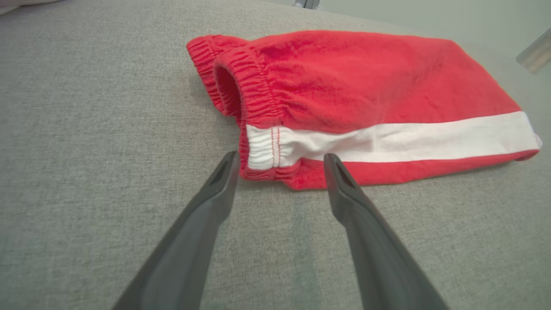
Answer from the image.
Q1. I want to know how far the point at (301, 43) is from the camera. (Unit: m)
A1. Roughly 0.118 m

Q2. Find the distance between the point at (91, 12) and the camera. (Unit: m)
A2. Roughly 0.197 m

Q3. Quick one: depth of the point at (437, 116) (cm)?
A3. Roughly 16.8 cm

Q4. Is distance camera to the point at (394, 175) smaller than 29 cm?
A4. Yes

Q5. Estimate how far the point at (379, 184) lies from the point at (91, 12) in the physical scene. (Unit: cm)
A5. Roughly 30.8 cm

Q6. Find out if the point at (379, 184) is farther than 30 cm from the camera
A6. No

